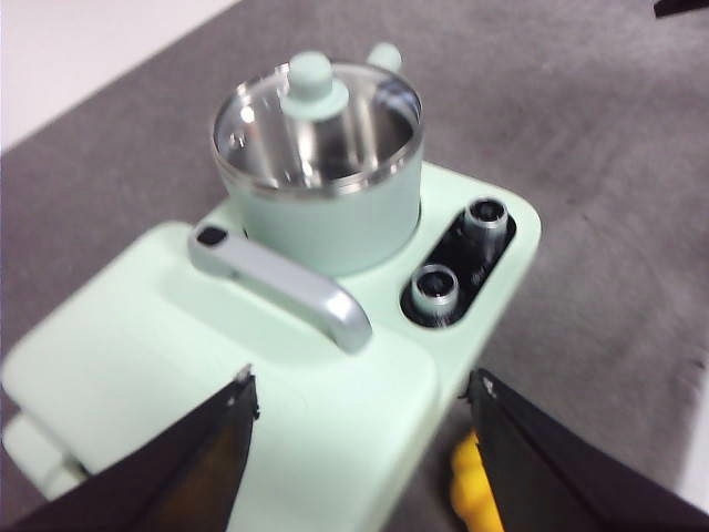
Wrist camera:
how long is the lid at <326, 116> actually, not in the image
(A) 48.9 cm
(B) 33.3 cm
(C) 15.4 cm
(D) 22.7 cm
C
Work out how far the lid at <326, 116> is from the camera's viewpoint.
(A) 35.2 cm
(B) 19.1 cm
A
